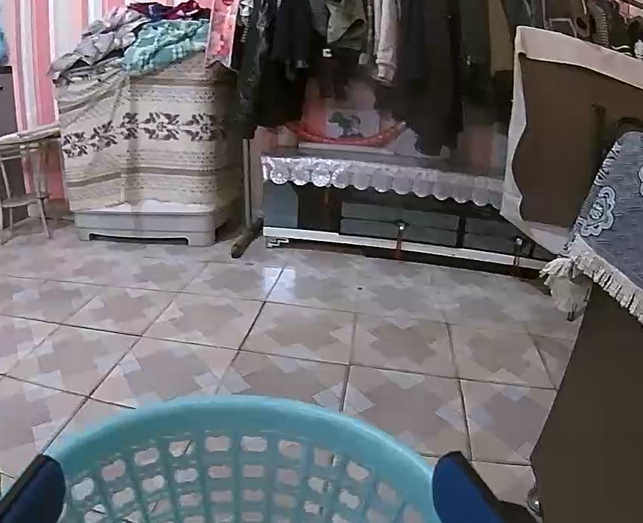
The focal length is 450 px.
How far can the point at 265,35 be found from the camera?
59.36 inches

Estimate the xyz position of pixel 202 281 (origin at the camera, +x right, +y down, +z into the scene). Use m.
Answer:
(-0.429, 0.070, 1.594)

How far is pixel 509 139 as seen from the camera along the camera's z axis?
1466 mm

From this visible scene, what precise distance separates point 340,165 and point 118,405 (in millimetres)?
1267

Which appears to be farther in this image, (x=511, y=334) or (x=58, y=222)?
(x=58, y=222)

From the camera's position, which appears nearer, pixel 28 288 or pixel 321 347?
pixel 321 347

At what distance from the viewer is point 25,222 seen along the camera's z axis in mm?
2273

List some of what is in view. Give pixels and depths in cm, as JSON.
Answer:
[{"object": "light blue plastic basket", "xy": [244, 444], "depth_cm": 27.0}]

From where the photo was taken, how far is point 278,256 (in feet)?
6.14

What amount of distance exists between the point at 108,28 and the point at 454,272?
6.013 feet

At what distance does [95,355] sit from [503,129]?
191.2 cm

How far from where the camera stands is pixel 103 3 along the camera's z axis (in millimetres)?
1968

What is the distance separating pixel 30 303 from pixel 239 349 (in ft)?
2.74

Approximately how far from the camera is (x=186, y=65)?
1.63m

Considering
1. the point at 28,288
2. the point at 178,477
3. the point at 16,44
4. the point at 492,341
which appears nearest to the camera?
the point at 178,477

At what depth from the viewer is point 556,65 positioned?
1.31 meters

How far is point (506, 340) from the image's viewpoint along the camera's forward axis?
1353mm

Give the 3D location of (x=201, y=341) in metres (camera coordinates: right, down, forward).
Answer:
(-0.336, 0.224, 1.225)
